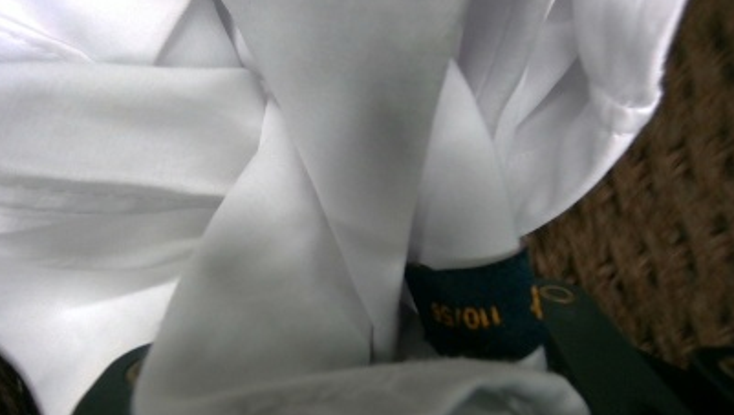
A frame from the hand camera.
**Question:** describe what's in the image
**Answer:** A crumpled, shiny white piece of fabric with a dark label lies over a brown woven surface, with dark gripper parts along the bottom edge.

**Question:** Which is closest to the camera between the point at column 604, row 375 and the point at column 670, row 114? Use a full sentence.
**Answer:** Of the point at column 604, row 375 and the point at column 670, row 114, the shallower in depth is the point at column 604, row 375.

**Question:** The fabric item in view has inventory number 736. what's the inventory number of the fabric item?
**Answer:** The fabric item's inventory number is 736.

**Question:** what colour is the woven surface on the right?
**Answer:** dark brown

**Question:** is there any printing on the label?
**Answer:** Yes, there is printing on the label.

